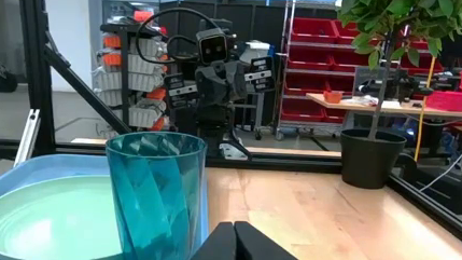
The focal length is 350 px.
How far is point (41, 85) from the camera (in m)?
0.69
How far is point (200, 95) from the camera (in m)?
0.57
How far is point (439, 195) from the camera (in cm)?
257.7
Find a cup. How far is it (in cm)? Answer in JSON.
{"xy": [156, 159], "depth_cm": 26.9}
